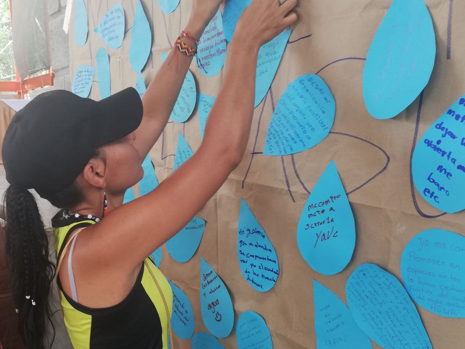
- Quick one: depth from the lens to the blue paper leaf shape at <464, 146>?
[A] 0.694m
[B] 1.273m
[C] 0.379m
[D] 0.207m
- A
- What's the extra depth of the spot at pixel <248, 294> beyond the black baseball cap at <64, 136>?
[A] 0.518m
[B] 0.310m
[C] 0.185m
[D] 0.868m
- C
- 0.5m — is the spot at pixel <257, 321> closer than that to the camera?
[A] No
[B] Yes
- A
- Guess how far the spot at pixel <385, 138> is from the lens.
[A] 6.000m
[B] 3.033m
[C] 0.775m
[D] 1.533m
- C
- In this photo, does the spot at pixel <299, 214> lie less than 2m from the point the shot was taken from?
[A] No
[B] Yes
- B
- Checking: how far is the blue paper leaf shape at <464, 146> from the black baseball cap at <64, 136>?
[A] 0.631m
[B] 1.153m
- A
